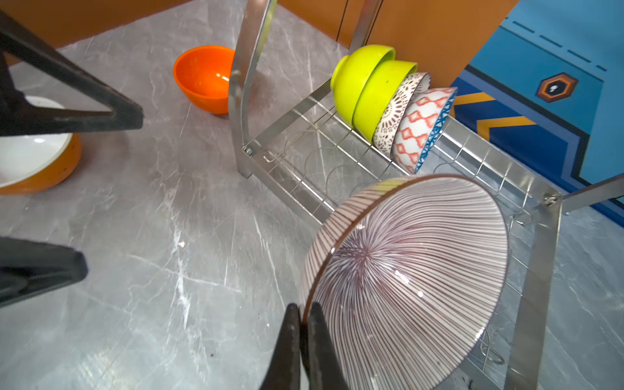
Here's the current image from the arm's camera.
(1) From the camera's point of view, is point x=435, y=25 more than 10 inches away?
Solution: yes
(2) From where the camera sits, does point x=552, y=346 lie nearer than point x=183, y=48?
Solution: yes
(3) Let me check the distance from point x=156, y=358 to point x=183, y=48. Give it in inches.
Solution: 18.4 inches
(4) Find out if point x=307, y=34 is farther than 12 inches from the camera
Solution: yes
(5) Is point x=156, y=358 less than 17 inches away from where the picture was taken?
Solution: yes
(6) How far into the scene is point x=417, y=273, counting from the camera? Give it in inches.
Solution: 5.6 inches
(7) what is distance between point x=535, y=44 and point x=417, y=273
Give it in inches.
Solution: 18.1 inches
